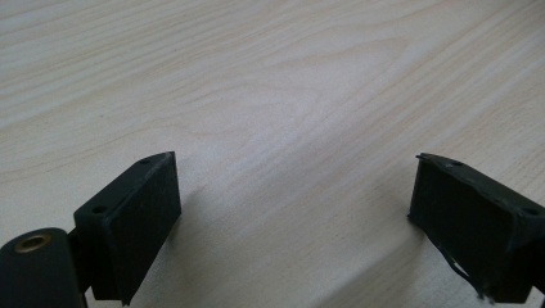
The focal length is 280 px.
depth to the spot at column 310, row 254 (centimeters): 9.9
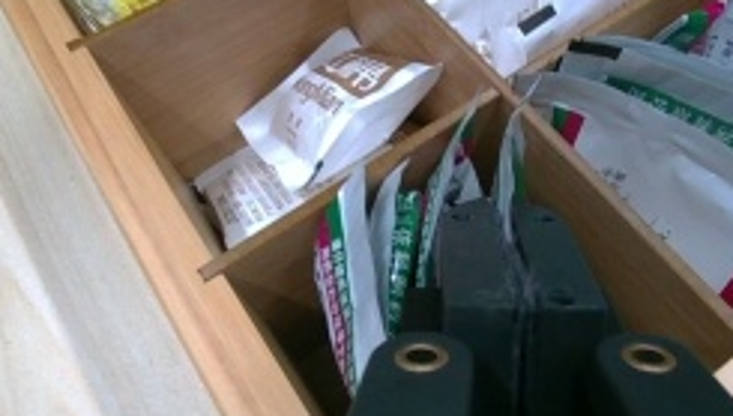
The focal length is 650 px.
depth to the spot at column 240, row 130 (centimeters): 20.3
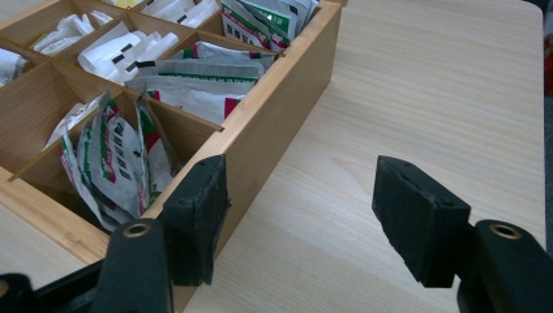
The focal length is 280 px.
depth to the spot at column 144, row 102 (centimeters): 15.8
